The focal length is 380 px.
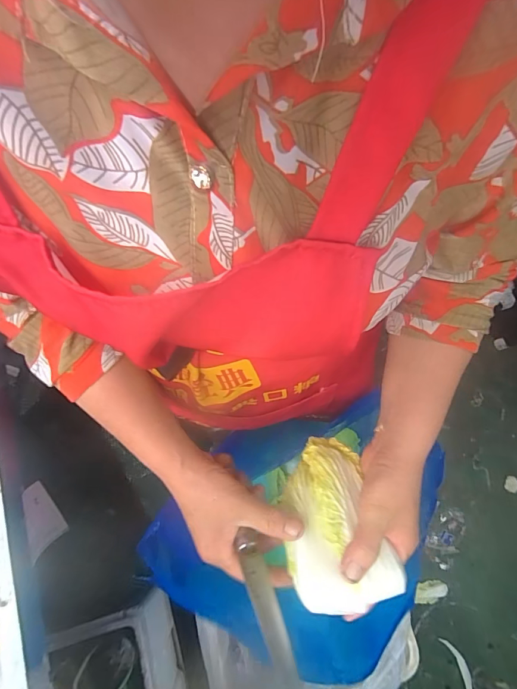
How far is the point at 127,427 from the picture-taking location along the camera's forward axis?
0.320 m

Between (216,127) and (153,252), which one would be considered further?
(153,252)

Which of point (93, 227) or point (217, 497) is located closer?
point (93, 227)

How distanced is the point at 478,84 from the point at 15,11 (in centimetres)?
17.1

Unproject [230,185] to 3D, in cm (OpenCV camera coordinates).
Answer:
(-1.3, -7.5, 18.0)

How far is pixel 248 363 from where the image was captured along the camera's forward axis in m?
0.321

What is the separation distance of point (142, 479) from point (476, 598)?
1028 millimetres

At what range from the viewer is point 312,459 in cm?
36.2

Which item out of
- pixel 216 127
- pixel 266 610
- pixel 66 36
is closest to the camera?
pixel 66 36

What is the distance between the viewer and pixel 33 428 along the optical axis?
0.603 metres

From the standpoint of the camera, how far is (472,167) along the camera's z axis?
0.624 ft

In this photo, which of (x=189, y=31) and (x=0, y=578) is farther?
(x=0, y=578)

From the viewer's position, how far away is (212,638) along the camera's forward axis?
79.8cm

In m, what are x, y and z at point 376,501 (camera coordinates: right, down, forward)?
(0.097, 0.130, 0.318)

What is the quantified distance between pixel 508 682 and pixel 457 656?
0.140 m

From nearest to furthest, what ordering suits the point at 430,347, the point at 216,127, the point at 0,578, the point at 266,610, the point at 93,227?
the point at 216,127
the point at 93,227
the point at 266,610
the point at 430,347
the point at 0,578

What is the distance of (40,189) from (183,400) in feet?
0.812

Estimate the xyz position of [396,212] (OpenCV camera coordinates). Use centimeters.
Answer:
(7.0, -6.7, 19.5)

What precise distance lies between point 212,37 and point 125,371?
0.815ft

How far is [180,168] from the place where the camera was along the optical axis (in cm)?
18.1

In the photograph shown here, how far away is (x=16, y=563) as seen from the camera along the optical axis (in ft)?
1.276

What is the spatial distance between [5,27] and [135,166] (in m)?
0.060

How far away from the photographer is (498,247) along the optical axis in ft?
0.971
